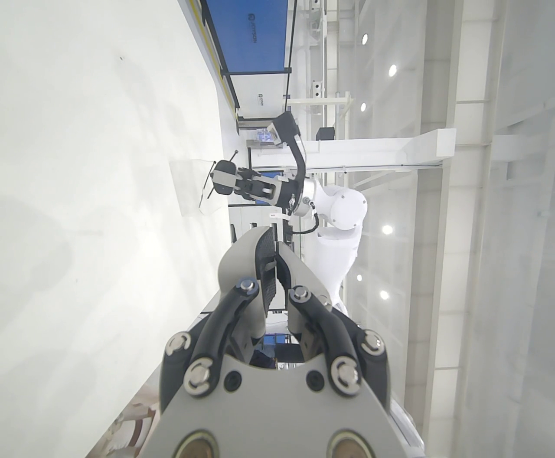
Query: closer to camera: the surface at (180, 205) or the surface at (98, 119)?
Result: the surface at (98, 119)
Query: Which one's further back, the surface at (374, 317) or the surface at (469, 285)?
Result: the surface at (374, 317)
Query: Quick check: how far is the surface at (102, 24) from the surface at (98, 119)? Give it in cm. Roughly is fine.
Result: 10 cm
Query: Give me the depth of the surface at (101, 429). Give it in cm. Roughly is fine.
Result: 17 cm
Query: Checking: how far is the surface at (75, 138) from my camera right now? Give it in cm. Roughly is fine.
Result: 16 cm
